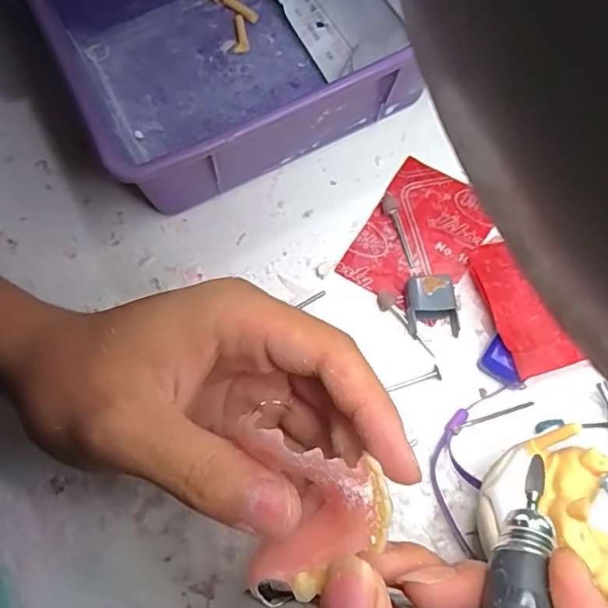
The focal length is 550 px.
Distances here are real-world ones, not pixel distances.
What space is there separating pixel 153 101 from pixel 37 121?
0.072m

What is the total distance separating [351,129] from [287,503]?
0.740ft

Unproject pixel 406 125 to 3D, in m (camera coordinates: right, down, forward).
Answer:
(0.060, -0.105, 0.322)

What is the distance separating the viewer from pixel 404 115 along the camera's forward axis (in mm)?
325

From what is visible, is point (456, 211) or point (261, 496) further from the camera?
point (456, 211)

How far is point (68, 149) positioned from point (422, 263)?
8.38 inches

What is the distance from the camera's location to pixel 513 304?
0.858 ft

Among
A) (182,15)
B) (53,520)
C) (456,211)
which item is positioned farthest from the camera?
(182,15)

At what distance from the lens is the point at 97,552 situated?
0.812 feet

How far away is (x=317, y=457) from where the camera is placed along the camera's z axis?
0.505ft

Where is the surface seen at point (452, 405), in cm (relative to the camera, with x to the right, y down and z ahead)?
(7.2, 4.9, 26.4)

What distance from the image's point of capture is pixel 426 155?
0.313 metres

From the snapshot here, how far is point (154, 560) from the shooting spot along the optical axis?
0.245m

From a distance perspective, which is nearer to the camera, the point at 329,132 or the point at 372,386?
the point at 372,386

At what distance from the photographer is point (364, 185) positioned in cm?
30.8

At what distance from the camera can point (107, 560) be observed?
24.6 cm

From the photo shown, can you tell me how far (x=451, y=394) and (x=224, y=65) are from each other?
23.4cm

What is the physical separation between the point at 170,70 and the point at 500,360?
0.251 meters

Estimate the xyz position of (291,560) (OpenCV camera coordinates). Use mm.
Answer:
(-4, 75, 159)

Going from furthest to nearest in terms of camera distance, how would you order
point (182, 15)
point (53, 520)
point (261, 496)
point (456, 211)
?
point (182, 15)
point (456, 211)
point (53, 520)
point (261, 496)

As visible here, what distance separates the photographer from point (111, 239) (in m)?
0.299

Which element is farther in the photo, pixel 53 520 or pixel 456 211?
pixel 456 211

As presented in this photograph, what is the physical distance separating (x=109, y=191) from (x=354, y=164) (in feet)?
0.459
